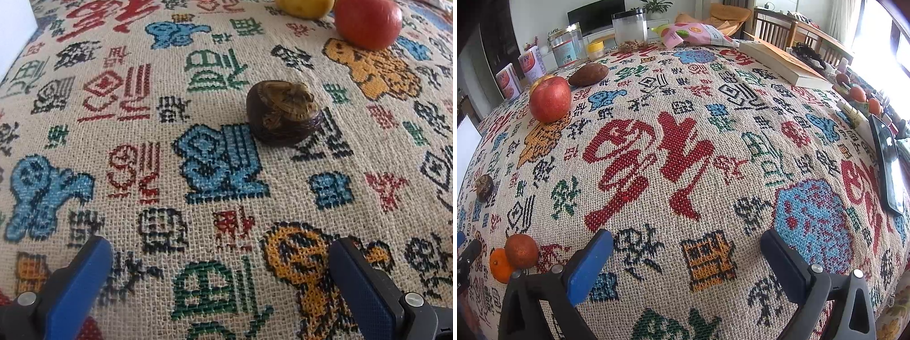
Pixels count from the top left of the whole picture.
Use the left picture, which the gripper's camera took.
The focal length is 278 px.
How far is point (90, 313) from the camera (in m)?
0.10
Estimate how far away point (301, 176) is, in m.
0.14
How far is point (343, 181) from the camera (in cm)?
13.2
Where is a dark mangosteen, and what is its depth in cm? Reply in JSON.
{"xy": [283, 112], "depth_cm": 13.3}
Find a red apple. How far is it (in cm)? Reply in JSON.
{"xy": [368, 16], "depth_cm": 18.8}
